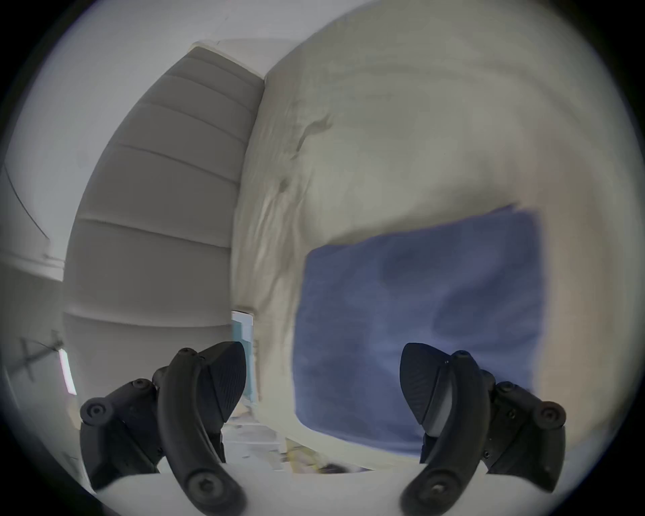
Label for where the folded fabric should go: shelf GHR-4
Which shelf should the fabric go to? Shelf GHR-4
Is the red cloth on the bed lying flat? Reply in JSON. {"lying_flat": true, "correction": "the cloth is blue, not red"}
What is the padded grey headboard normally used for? Supporting your back in bed
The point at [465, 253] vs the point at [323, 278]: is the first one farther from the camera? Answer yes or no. no
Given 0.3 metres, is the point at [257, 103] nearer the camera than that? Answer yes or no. no
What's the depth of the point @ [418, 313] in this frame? It's 0.142 metres away.
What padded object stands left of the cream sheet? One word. Headboard
